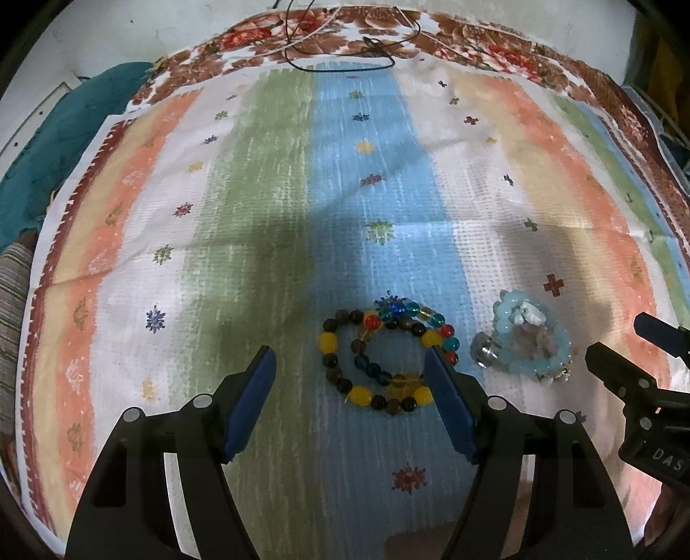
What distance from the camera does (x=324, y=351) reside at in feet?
0.527

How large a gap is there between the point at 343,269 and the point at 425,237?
6.7cm

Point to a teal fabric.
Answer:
(65, 142)

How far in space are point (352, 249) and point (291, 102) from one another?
0.800ft

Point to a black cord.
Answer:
[345,70]

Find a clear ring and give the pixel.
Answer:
(485, 353)

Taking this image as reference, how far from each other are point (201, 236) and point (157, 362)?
0.110 m

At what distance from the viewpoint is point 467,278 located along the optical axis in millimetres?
177

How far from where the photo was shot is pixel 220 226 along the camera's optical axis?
0.202 meters

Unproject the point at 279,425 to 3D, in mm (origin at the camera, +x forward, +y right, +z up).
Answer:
(141, -43, -86)

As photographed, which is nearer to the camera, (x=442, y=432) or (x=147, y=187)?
(x=442, y=432)

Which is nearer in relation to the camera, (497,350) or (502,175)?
(497,350)

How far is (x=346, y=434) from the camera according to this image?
13.9cm

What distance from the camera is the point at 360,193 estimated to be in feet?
0.691

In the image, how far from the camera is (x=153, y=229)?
0.205 m

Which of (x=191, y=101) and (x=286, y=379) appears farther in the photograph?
(x=191, y=101)

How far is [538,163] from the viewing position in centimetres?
23.3

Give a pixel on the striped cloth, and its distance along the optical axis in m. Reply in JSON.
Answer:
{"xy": [259, 216], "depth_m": 0.206}

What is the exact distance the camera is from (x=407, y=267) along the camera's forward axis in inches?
7.19

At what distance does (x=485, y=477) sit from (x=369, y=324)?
12.1 centimetres

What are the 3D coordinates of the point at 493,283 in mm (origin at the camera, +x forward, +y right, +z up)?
(174, 105, 1)
